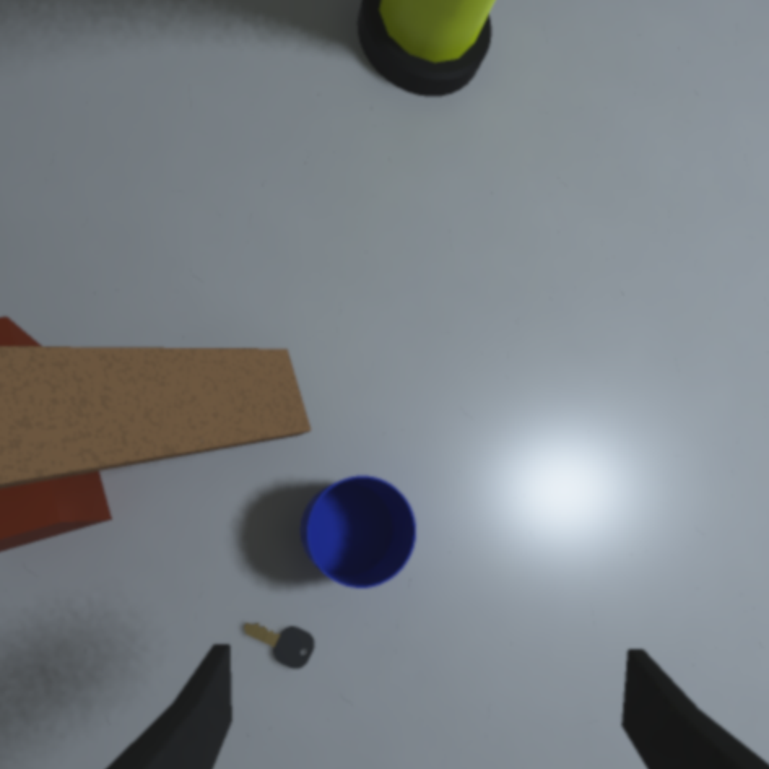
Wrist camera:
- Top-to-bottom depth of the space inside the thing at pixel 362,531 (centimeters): 4.5
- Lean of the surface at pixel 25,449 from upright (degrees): 47
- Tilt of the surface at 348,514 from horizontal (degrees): 0
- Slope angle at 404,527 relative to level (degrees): 89
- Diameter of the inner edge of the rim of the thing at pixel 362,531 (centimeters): 5.5
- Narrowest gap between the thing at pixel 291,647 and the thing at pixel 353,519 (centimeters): 3.3
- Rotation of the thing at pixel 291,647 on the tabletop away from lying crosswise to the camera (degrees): 26
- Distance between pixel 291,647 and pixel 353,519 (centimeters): 7.9
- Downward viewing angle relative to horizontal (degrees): 72
